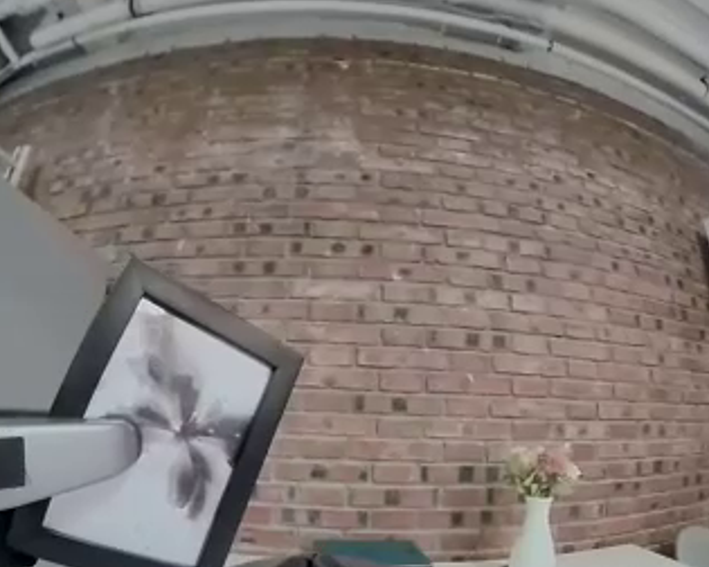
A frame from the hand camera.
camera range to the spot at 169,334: 0.153m
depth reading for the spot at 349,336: 0.890m
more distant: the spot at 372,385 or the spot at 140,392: the spot at 372,385
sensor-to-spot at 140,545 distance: 0.115m
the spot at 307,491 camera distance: 0.728m
